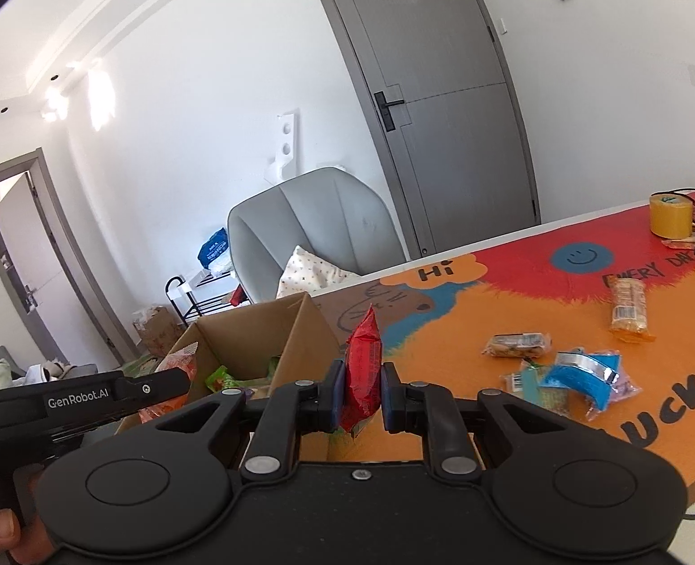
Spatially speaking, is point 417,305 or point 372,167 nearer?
point 417,305

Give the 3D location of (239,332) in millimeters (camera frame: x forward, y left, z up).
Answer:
(362, 122, -56)

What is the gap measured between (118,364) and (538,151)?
11.817 feet

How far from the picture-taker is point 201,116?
1.752m

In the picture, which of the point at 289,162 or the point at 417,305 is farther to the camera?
the point at 289,162

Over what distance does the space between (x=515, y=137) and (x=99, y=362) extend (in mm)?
3779

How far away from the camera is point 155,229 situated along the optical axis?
6.998ft

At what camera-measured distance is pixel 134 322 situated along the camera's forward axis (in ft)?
7.471

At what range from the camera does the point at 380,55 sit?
152.1cm

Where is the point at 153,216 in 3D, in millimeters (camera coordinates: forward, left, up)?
(2088, 1401, 474)

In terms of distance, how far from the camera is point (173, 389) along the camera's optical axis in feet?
0.497

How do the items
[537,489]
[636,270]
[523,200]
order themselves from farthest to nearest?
1. [523,200]
2. [636,270]
3. [537,489]

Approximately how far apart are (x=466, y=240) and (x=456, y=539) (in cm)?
208.5

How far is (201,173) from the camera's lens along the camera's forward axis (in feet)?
6.315

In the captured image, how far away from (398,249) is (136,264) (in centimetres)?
225.8

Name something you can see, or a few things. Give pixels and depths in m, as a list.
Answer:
- long biscuit pack [628,306]: 0.237 m
- red snack packet [363,374]: 0.122 m
- brown bar [518,345]: 0.273 m
- blue wrapper [581,374]: 0.186 m
- table mat [446,347]: 0.339 m

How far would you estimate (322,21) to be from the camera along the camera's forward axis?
145.3 cm

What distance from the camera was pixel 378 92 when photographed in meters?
1.622
